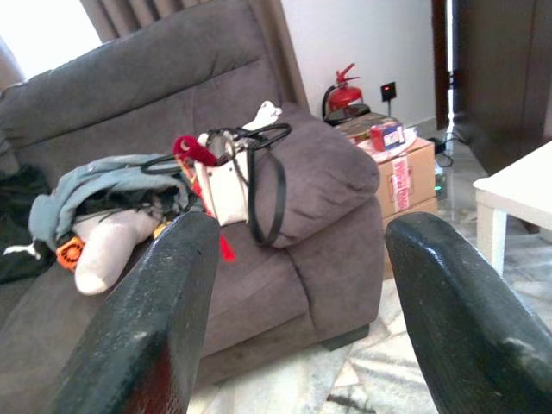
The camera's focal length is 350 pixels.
| the spot at 343,210 observed depth | 29 in |
| the spot at 178,49 depth value | 42 in |
| the spot at 353,153 distance from viewpoint | 30 in |
| the spot at 343,210 → the spot at 59,300 length | 28 in |
